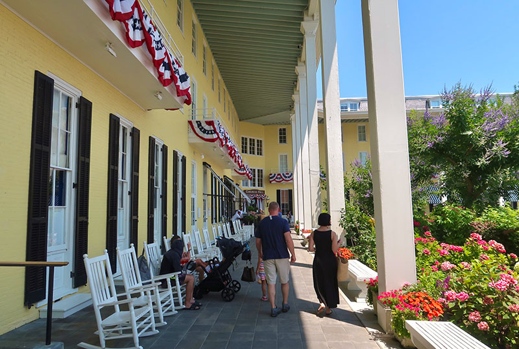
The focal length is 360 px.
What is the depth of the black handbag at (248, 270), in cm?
642.2
